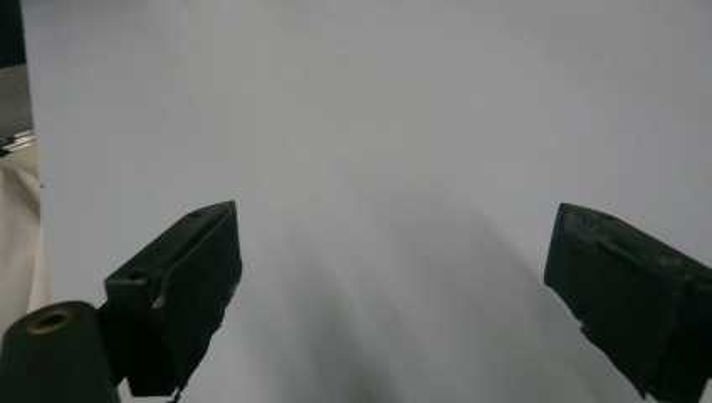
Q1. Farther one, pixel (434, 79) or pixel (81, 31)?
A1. It's pixel (81, 31).

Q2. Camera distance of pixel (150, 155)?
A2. Depth: 21.7 centimeters.

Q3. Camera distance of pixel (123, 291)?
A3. It's 6.0 centimeters away.

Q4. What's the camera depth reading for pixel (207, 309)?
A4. It's about 7.5 centimeters away.

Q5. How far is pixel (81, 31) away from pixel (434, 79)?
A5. That's roughly 30.1 centimeters.

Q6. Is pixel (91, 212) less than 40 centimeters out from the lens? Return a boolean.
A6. True

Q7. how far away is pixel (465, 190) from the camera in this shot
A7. 19.0 centimeters or so.

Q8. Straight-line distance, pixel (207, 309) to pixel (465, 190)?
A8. About 14.8 centimeters apart.

